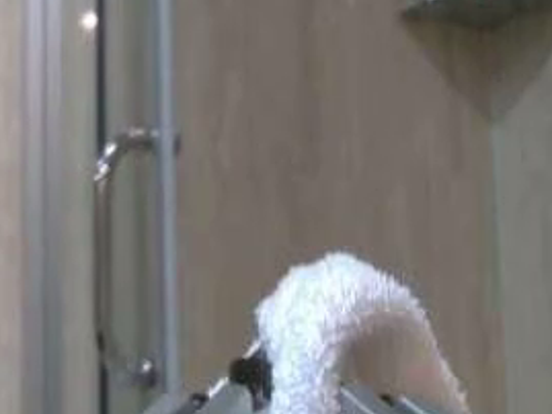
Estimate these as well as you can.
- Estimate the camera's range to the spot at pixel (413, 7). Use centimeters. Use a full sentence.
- The range from the camera to the spot at pixel (413, 7) is 123.1 cm.
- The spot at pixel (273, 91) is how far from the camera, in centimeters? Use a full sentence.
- Relative to the camera, the spot at pixel (273, 91) sits at a depth of 110.2 cm.
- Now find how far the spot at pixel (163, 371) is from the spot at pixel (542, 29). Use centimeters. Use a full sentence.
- A string stretched from the spot at pixel (542, 29) to the spot at pixel (163, 371) would measure 93.0 cm.
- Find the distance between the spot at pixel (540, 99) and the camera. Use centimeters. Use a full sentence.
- The spot at pixel (540, 99) lies at roughly 120.6 cm from the camera.
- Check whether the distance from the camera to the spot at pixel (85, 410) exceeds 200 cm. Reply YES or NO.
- NO
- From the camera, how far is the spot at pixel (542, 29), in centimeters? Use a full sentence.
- From the lens, the spot at pixel (542, 29) is about 120.2 cm away.
